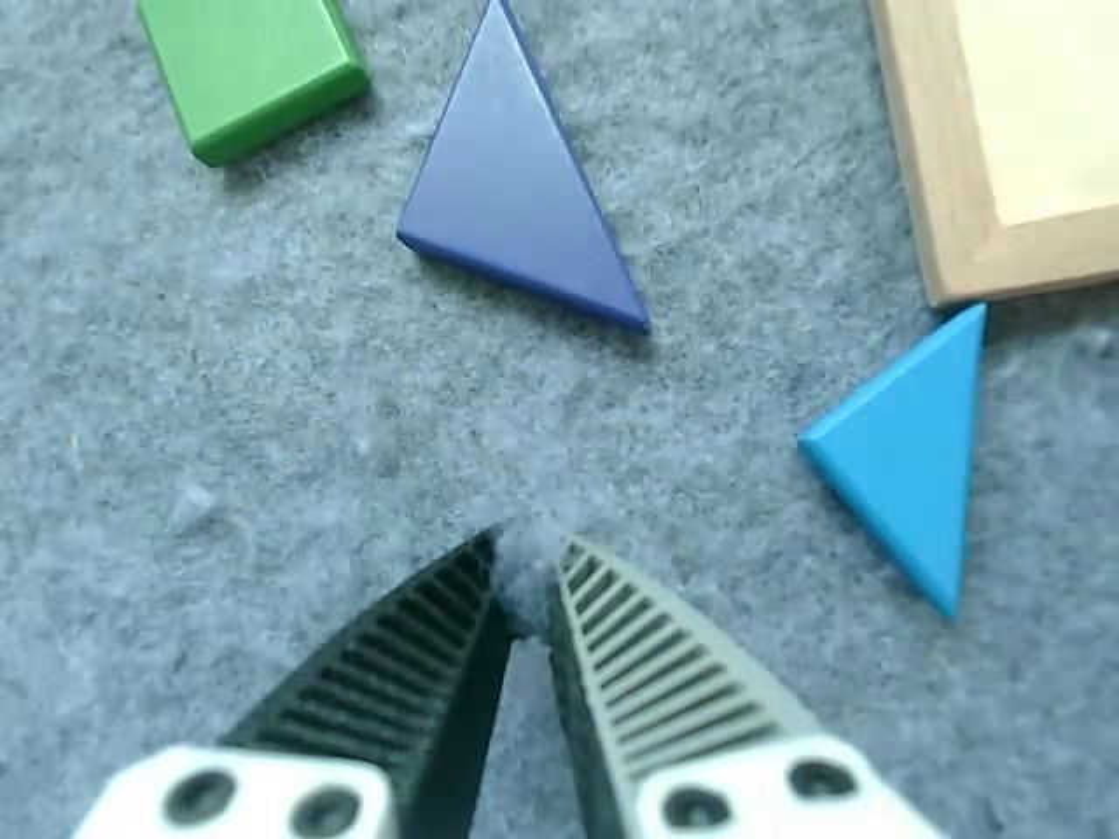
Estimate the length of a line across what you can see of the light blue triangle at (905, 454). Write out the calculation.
Actual span ≈ 2.4 cm
Opposite edges: (799, 445), (971, 461)
Span in the image = √((971 - 799)² + (461 - 445)²) = 173 px
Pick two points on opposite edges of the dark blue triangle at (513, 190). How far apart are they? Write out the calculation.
Actual span ≈ 3.2 cm
Opposite edges: (403, 240), (575, 163)
Span in the image = √((575 - 403)² + (240 - 163)²) = 188 px
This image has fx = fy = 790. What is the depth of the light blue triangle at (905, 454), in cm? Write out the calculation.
Depth = focal length · actual span / span in the image = 790 · 2.4 / 173 = 11.0 cm
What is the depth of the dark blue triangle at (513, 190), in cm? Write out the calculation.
Depth = focal length · actual span / span in the image = 790 · 3.2 / 188 = 13.4 cm
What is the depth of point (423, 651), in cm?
10.0
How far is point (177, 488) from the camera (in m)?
0.15
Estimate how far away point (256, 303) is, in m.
0.15
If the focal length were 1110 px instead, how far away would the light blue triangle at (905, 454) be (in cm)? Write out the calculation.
Depth = focal length · actual span / span in the image = 1110 · 2.4 / 173 = 15.4 cm
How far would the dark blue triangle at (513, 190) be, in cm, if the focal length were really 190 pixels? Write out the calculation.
Depth = focal length · actual span / span in the image = 190 · 3.2 / 188 = 3.2 cm
